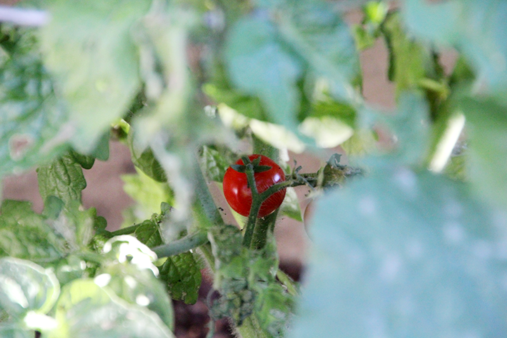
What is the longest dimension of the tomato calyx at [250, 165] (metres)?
0.018 metres
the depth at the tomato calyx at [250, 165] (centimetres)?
25.4 centimetres
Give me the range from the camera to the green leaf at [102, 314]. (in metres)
0.186 metres
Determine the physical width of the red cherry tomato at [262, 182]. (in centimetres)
2.9 centimetres
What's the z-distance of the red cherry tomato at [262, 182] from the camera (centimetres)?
28.4 centimetres
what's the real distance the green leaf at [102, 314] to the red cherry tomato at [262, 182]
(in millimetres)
116 millimetres
